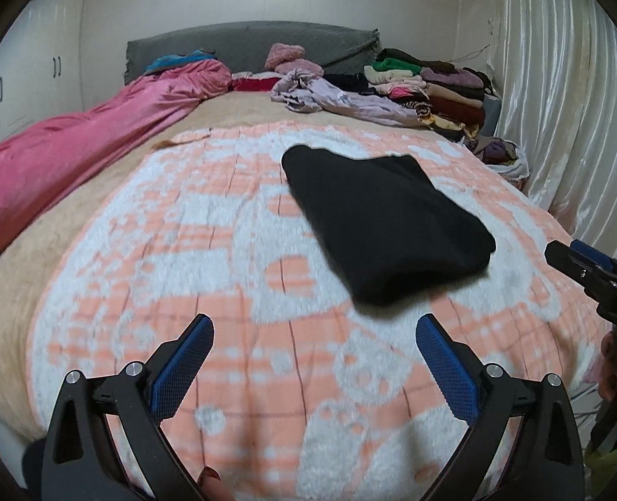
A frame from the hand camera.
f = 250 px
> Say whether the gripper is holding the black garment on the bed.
No, the gripper's jaws are open and the garment is lying on the bed.
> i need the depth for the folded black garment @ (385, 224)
Approximately 21.2 cm
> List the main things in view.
Bed, headboard, blanket, clothes, curtain, cupboard, gripper
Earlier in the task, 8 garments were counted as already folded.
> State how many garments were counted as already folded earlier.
Earlier, 8 garments were counted as already folded.
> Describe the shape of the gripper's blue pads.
They are flat and roughly rectangular.
